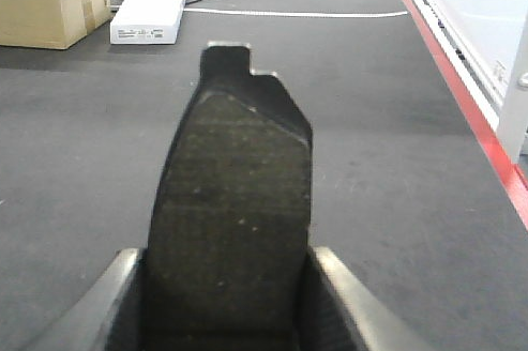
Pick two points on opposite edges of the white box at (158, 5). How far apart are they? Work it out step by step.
Physical size ≈ 14.1 cm
Edge pixels: (121, 5), (183, 5)
Size in the image = 183 - 121 = 62 px
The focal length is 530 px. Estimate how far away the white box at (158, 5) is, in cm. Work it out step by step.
Depth = focal length * physical size / size in the image = 530 * 14.1 / 62 = 120.5 cm
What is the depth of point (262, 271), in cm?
11.5
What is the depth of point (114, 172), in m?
0.69
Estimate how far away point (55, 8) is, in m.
1.05
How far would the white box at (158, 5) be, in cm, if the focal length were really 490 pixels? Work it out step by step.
Depth = focal length * physical size / size in the image = 490 * 14.1 / 62 = 111.4 cm
